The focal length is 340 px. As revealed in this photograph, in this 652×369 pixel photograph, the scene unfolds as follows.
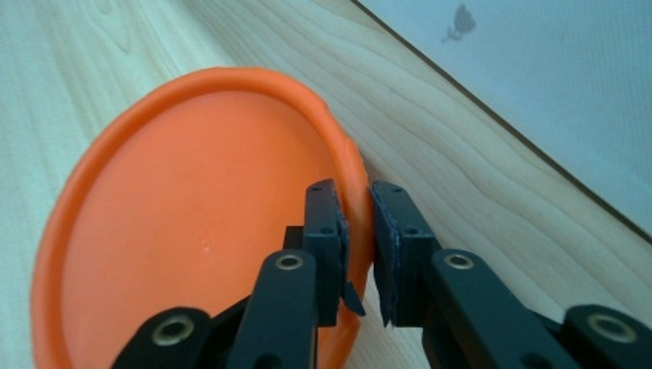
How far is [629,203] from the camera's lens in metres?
0.12

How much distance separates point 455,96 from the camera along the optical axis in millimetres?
171

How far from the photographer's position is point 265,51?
0.656 ft

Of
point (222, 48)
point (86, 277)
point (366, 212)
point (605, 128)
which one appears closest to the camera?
point (366, 212)

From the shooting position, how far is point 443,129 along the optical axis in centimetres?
16.3

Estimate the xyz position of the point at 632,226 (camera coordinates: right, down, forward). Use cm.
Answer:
(12.4, 1.7, 13.4)

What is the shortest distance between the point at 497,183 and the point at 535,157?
2.3cm

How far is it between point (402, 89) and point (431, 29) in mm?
31

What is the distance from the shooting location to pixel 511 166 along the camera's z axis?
151mm

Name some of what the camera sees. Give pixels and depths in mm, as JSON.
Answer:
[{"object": "plate", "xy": [192, 223], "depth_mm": 141}, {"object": "bin", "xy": [537, 76], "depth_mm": 127}]

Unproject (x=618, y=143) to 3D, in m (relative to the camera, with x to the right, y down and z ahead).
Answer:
(0.102, -0.014, 0.116)

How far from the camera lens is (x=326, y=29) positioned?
202 mm

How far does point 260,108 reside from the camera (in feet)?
0.49

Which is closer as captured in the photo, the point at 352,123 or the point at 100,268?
the point at 100,268

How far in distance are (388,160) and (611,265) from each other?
0.317 feet

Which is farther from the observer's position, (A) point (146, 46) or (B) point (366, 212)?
(A) point (146, 46)

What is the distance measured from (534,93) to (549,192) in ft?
0.14

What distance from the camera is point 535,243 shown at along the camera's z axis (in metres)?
0.14
